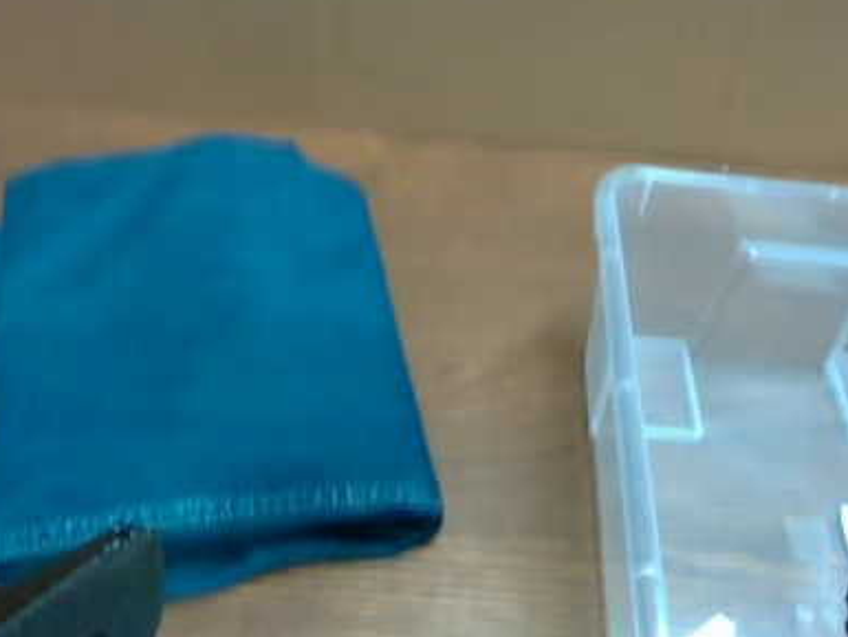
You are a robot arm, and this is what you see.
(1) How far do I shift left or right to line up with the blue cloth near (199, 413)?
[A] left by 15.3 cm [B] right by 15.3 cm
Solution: A
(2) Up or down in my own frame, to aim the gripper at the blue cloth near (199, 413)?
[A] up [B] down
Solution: B
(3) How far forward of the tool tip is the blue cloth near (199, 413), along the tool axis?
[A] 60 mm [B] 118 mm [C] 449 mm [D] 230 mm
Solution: D
